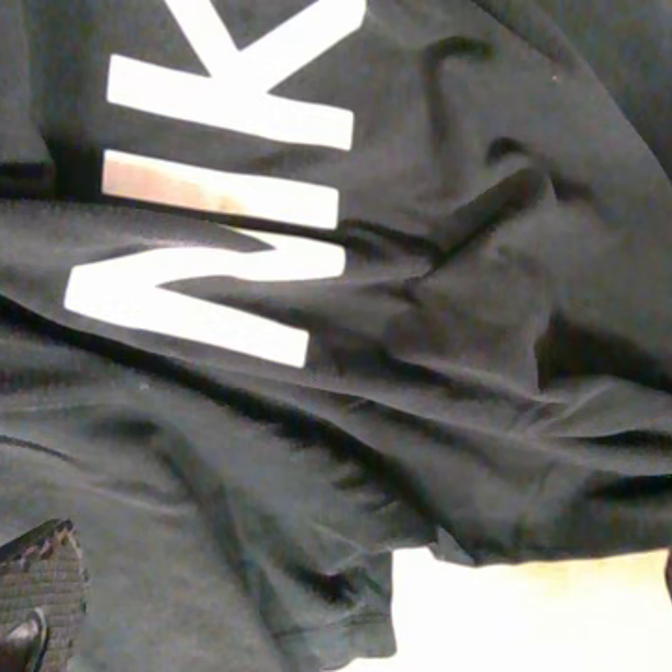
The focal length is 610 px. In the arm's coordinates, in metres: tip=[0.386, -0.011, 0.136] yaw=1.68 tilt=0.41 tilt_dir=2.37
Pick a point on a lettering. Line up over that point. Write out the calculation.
Lettering: at (200, 187)
Going straight down, the gripper lands at: (256, 352)
Gap right in the picture ≈ -0.017 m
Gap up in the picture ≈ 0.061 m
Picture right, in the arm's axes = (cos(yaw), sin(yaw)) = (cos(1.68), sin(1.68)) = (-0.109, 0.994)
Picture up, in the arm's axes = (-sin(yaw), cos(yaw)) = (-0.994, -0.109)
Move = gap right × picture right + gap up × picture up = -0.017 × (-0.109, 0.994) + 0.061 × (-0.994, -0.109) = (-0.059, -0.024) m
New position = tip + move = (0.386, -0.011) + (-0.059, -0.024) = (0.327, -0.035) m
Distance to move = √((-0.059)² + (-0.024)²) = 0.064 m
Lined up already (within 0.02 m)? 0.064 ≥ 0.02, so no
